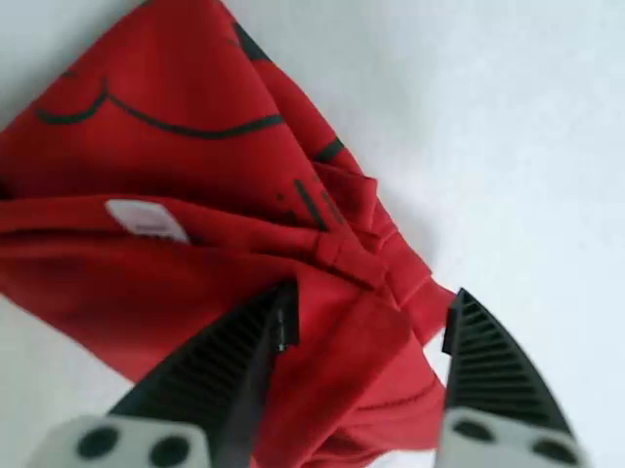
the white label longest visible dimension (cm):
2.1
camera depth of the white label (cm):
13.2
